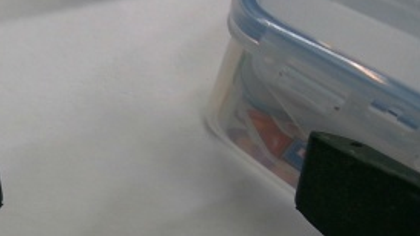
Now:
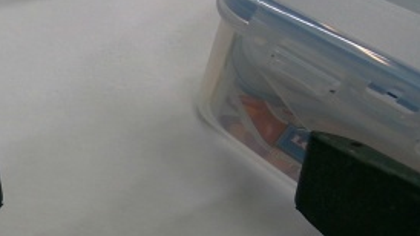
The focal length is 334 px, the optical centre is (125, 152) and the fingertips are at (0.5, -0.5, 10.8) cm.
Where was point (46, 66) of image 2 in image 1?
[60, 77]
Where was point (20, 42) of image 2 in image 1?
[35, 53]
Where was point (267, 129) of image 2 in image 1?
[273, 142]
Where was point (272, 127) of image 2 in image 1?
[278, 140]
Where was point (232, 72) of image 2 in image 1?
[240, 88]
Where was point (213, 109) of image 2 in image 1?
[221, 122]
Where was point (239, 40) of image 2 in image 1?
[248, 58]
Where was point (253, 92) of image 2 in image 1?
[261, 107]
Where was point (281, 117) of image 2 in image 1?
[287, 130]
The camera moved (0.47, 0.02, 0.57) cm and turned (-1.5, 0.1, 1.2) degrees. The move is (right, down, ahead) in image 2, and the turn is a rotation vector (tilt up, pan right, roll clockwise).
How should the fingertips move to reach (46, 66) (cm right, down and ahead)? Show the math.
In image 1: (60, 77)
Lens distortion: small
With the camera's turn undone = (60, 77) rotated by (1.5, -0.1, -1.2) degrees = (57, 69)
Parallax in x = 57 - 46 = 11 px
Pixels from centre = 57 - 125 = -68 px
Depth = (focal length * move right - pixels from centre * move ahead) / parallax = (334 * 0.47 - (-68) * 0.57) / 11 = (156.98 - (-38.76)) / 11 = 195.74 / 11 = 17.8 cm
Right of the camera = (x - centre x) * depth / focal length = (46 - 125) * 17.8 / 334 = -4.2 cm
Down from the camera = (y - centre y) * depth / focal length = (66 - 152) * 17.8 / 334 = -4.6 cm
Offset = (right, down, depth) - fingertips = (-4.2, -4.6, 17.8) - (0.5, -0.5, 10.8) = (-4.7, -4.1, 7.0) cm
Between the fingers? no
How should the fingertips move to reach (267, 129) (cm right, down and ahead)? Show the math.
In image 1: (273, 142)
Lens distortion: small
With the camera's turn undone = (273, 142) rotated by (1.5, -0.1, -1.2) degrees = (272, 130)
Parallax in x = 272 - 267 = 5 px, too small to triangulate
Depth by eye: about 13.4 cm
Right of the camera = (x - centre x) * depth / focal length = (267 - 125) * 13.4 / 334 = 5.7 cm
Down from the camera = (y - centre y) * depth / focal length = (129 - 152) * 13.4 / 334 = -0.9 cm
Offset = (right, down, depth) - fingertips = (5.7, -0.9, 13.4) - (0.5, -0.5, 10.8) = (5.2, -0.4, 2.6) cm
Between the fingers? no
